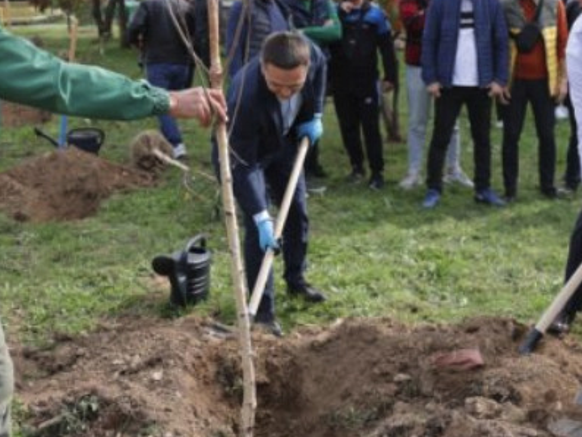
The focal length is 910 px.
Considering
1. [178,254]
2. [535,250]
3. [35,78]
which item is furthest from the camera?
[535,250]

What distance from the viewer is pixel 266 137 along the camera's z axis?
5141 millimetres

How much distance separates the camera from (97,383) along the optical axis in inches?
174

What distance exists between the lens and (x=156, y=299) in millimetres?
5886

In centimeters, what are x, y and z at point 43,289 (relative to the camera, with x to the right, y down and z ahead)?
(-158, 46, 615)

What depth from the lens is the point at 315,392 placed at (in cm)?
462

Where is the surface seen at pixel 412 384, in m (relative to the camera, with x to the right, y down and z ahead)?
(0.59, 0.80, 4.34)

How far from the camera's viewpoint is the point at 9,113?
14447 millimetres

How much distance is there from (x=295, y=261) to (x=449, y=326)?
1.15 metres

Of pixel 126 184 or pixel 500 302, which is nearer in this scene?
pixel 500 302

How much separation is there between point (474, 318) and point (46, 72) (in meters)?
2.96

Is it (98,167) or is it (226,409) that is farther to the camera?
(98,167)

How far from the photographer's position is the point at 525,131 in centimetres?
1110

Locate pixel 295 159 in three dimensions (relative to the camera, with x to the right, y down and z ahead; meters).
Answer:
(0.03, -0.36, 5.50)

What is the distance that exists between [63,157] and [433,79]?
156 inches

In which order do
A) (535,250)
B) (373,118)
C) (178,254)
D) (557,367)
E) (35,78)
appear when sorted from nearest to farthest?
(35,78), (557,367), (178,254), (535,250), (373,118)

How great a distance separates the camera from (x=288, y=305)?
5.64 metres

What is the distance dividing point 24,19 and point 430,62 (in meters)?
36.1

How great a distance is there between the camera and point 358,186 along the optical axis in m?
8.65

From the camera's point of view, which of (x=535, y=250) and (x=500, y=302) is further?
(x=535, y=250)

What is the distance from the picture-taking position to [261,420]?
4.54 m

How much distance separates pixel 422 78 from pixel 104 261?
327 cm

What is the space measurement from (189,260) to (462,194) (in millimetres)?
3482
